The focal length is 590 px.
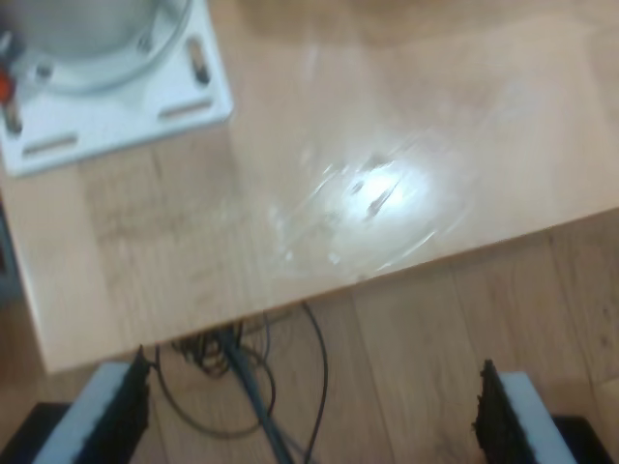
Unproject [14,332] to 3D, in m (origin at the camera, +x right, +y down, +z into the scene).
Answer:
(-0.469, 0.159, 0.920)

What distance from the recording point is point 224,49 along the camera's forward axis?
345 millimetres

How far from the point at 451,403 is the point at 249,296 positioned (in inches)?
29.00

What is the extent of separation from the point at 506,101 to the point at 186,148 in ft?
0.64

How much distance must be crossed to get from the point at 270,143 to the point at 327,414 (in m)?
0.72

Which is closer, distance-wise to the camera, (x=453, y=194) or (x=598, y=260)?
(x=453, y=194)

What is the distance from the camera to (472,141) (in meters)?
0.36

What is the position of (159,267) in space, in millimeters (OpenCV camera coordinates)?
(-91, 22, 342)

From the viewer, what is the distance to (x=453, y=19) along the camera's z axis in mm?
358

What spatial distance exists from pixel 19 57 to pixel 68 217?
90mm

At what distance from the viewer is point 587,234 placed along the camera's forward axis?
101.7 cm

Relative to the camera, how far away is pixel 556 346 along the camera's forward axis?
1002 millimetres

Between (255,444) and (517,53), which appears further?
(255,444)

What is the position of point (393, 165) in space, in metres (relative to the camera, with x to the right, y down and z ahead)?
(0.046, -0.039, 0.354)

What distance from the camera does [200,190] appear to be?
13.63 inches

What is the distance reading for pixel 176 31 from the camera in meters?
0.33

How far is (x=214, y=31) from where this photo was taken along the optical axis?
34.2cm

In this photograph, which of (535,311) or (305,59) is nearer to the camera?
(305,59)

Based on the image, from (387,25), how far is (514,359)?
782mm

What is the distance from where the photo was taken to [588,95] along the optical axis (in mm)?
362

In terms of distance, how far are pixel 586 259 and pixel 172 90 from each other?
0.88 m
